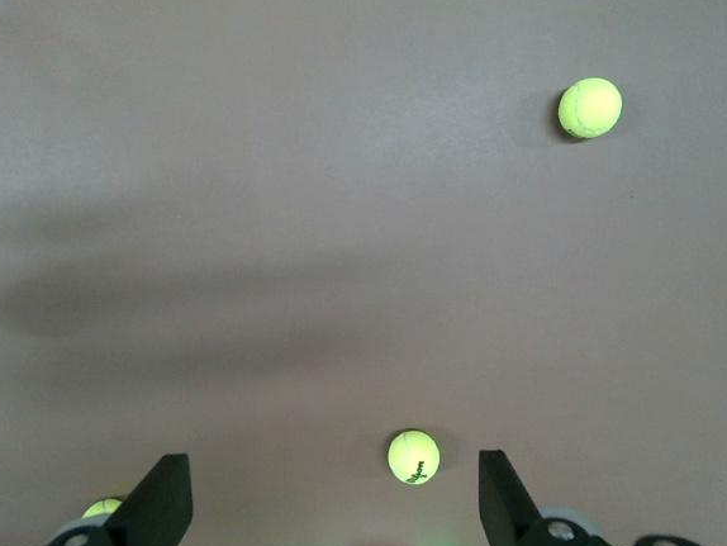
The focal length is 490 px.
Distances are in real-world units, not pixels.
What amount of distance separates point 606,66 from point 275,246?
0.460 m

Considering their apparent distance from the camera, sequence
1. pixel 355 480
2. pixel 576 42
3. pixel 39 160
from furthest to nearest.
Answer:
pixel 355 480 > pixel 39 160 > pixel 576 42

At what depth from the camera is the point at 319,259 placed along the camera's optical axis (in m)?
0.637

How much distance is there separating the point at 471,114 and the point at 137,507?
57.2cm

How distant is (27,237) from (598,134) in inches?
28.53

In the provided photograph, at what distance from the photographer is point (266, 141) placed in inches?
24.03

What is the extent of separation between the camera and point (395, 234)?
628 millimetres

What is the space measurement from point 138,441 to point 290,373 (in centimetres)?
24.6

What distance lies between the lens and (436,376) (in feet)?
2.180

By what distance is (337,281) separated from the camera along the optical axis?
64.2 centimetres

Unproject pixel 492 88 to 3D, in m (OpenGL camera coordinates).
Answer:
(0.155, 0.223, -0.591)

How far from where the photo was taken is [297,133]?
60.7 centimetres

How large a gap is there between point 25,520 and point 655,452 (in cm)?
92.3

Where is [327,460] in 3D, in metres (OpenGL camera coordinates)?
(-0.051, -0.267, -0.693)

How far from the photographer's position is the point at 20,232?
25.18 inches

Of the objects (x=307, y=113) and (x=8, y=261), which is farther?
(x=8, y=261)

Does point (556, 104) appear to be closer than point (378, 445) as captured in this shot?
Yes

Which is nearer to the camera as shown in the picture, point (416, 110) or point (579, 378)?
point (416, 110)

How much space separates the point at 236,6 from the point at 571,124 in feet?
1.366

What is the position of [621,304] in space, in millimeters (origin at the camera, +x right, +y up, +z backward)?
(339, -42, -638)

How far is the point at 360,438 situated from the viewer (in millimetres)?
685

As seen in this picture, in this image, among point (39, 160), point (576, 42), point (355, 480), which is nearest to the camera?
point (576, 42)

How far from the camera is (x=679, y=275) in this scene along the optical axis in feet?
2.063
